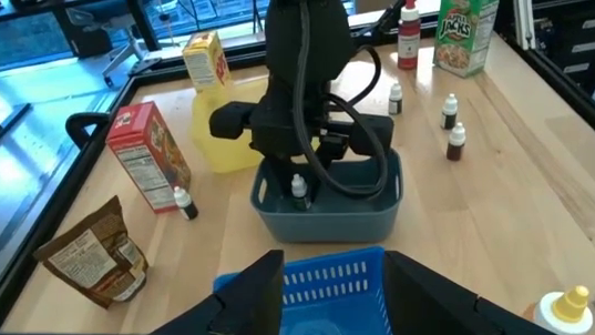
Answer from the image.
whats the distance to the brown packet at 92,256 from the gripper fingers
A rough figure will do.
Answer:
The fingertips are 12 in from the brown packet at 92,256.
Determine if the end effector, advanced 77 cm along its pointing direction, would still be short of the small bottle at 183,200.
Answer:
no
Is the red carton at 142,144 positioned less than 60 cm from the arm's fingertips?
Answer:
yes
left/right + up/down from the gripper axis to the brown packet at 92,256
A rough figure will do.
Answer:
In the end effector's frame, pointing the fingers straight at the brown packet at 92,256 calls for a shift of 8 in to the left and 4 in down.
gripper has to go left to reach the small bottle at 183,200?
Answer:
yes
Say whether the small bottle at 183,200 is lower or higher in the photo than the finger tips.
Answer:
The small bottle at 183,200 is higher in the photo.
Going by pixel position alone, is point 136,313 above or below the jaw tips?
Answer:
Point 136,313 appears below the jaw tips in the photo.
